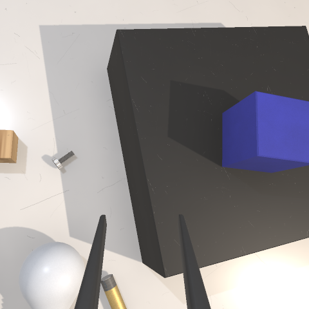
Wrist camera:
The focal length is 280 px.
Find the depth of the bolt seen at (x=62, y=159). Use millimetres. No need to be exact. 304 mm.
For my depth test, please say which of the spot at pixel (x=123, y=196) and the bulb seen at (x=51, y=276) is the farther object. The spot at pixel (x=123, y=196).
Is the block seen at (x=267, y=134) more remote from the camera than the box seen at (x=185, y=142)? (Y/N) N.
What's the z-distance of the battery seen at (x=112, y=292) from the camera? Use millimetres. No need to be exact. 286 mm.
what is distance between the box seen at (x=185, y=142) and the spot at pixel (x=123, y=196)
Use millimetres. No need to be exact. 104 mm.
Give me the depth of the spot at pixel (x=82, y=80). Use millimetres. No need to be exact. 338 mm.
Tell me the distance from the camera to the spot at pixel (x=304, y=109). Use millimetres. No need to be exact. 247 mm.
